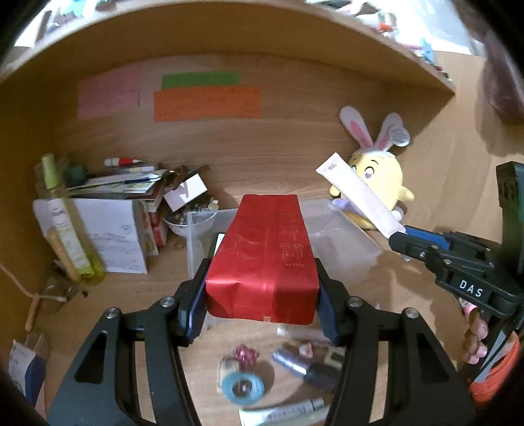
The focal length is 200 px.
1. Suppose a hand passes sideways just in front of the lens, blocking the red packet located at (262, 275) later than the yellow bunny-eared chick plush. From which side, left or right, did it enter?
Right
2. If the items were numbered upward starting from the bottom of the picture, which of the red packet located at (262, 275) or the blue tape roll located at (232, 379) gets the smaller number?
The blue tape roll
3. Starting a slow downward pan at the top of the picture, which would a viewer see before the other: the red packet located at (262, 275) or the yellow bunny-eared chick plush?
The yellow bunny-eared chick plush
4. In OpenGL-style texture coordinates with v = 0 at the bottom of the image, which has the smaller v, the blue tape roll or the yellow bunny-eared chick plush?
The blue tape roll
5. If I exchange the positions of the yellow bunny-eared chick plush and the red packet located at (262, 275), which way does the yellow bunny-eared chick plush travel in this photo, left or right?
Left
